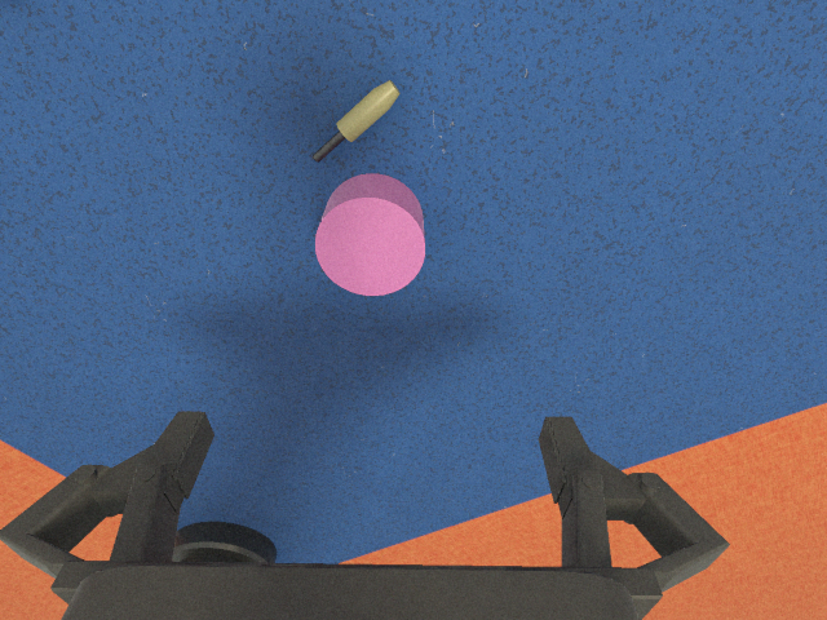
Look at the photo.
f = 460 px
Query: Is the plug located at (361, 116) leftwards compared to the claw? Yes or no?
Result: yes
Query: How far is the fingertip position from the cylinder located at (371, 235)? A rough figure will do.
Result: roughly 9 cm
Query: Would the gripper have to move left or right to meet pixel (710, 324)?
Result: right
Query: In this image, how far are the gripper's fingertips from pixel (713, 415)? A rough figure will do.
Result: roughly 27 cm
Query: I need to know whether pixel (388, 111) is less than 5 cm from the hand's fingertips. Yes or no?
Result: no
Query: Advance the TCP 25 cm along its approach direction: would it remain short of the plug located at (361, 116)? Yes or no?
Result: no
Query: how far forward must the claw go to be level with pixel (710, 324)
A rough figure will do.
Result: roughly 11 cm
